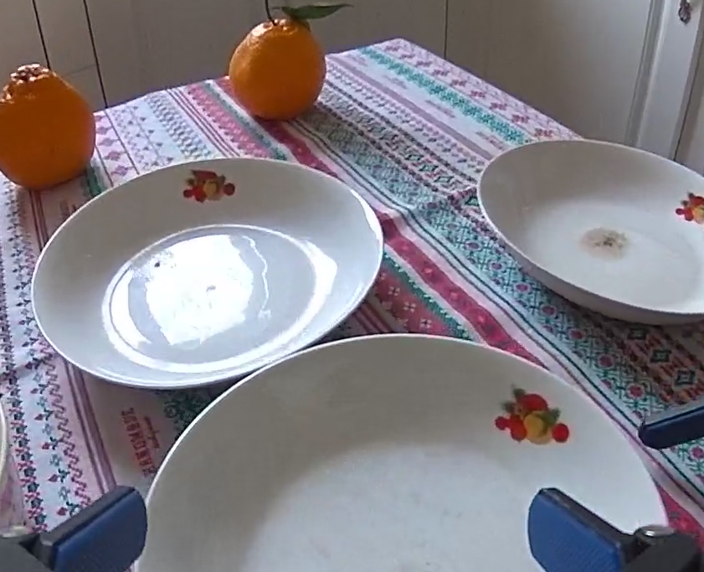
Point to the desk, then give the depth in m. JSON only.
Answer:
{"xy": [431, 136], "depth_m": 0.477}

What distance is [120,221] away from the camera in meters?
0.351

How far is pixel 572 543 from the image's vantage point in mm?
117

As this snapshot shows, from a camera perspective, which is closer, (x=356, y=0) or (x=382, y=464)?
(x=382, y=464)

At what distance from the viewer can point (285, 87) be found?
0.473 meters

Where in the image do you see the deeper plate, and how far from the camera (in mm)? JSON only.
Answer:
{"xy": [205, 282], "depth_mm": 334}

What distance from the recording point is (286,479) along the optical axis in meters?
0.231

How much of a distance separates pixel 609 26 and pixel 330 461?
3.150 ft

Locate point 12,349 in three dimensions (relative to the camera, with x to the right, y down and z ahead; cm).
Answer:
(-18.2, 3.1, 29.9)

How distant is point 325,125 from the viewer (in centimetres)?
49.4

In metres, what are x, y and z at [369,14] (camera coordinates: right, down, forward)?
(0.038, -0.573, 1.229)

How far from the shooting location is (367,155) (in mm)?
451

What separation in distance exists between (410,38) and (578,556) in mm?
1339

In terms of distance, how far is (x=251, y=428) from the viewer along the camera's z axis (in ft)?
0.766

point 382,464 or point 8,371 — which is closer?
point 382,464

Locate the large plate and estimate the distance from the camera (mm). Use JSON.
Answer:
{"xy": [397, 497], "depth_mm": 231}

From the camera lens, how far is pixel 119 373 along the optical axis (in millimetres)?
260

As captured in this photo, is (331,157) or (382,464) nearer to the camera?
(382,464)

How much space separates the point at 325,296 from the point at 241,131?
8.88 inches

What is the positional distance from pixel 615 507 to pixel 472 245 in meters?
0.193
